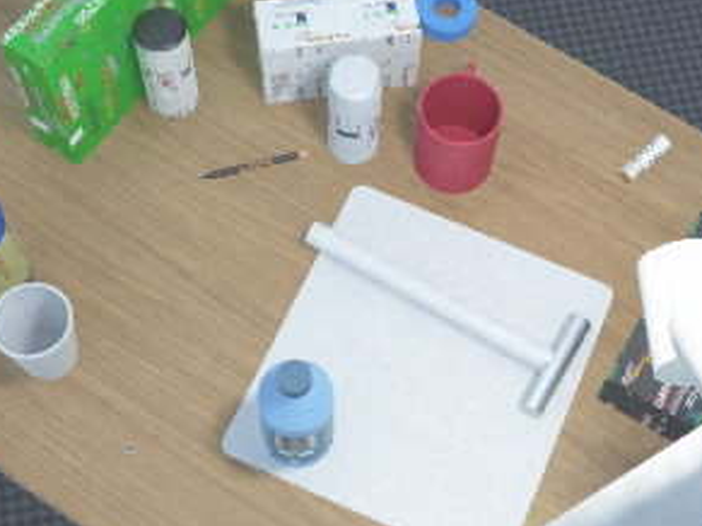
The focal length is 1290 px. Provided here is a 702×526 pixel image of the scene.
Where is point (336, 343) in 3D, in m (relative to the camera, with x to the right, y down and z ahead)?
(-0.014, 0.080, 1.281)

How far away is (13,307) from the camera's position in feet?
4.012

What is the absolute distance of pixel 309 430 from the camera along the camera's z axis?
1130 mm

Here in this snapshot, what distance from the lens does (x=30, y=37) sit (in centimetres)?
120.8

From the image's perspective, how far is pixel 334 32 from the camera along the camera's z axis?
4.320ft

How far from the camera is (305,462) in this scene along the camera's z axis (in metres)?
1.212

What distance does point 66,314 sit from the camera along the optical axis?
1.228 metres

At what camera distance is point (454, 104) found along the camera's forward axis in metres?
1.348

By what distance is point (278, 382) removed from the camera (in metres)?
1.093

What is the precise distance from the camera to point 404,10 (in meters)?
1.330
